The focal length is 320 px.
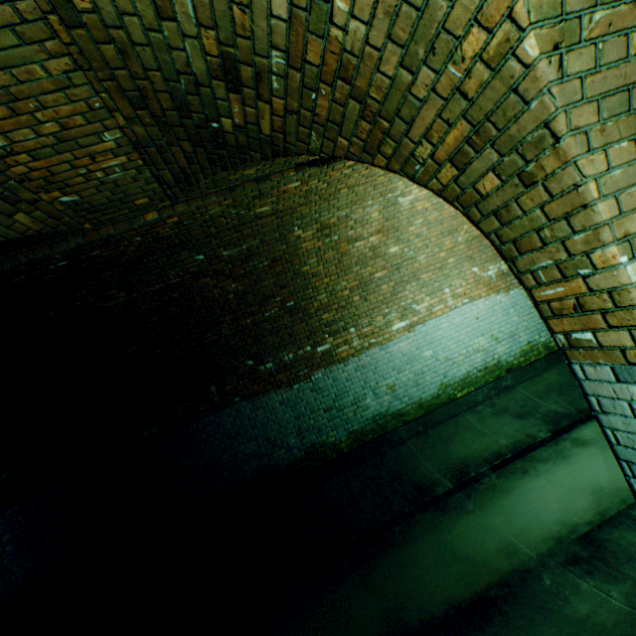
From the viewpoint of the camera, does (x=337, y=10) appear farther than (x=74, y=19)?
No

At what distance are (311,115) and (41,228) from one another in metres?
2.63

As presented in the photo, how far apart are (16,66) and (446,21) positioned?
213 centimetres

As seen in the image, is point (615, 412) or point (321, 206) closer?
point (615, 412)

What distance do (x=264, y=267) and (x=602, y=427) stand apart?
15.1ft

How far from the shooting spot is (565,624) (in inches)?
95.7

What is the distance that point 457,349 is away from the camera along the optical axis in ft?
21.5

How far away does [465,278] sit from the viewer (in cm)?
667

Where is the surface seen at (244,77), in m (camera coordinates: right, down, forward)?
(-0.43, -1.41, 1.87)

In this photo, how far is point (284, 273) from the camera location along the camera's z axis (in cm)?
558

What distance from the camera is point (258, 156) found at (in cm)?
260

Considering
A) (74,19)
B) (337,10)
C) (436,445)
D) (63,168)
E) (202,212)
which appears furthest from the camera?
(436,445)

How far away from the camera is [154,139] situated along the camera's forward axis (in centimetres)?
244

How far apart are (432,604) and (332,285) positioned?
4573mm

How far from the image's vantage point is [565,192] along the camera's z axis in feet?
4.40

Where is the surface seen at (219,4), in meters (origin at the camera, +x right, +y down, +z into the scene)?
(-0.46, -1.47, 1.49)

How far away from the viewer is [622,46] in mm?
1195

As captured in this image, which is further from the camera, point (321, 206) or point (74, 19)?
point (321, 206)

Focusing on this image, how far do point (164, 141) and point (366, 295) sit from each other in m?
4.44

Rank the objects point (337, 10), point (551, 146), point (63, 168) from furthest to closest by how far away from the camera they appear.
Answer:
1. point (63, 168)
2. point (337, 10)
3. point (551, 146)

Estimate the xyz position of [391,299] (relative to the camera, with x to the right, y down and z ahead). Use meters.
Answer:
(1.46, -0.37, 6.38)

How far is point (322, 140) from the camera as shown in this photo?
7.13ft

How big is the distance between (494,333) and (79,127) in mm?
7179
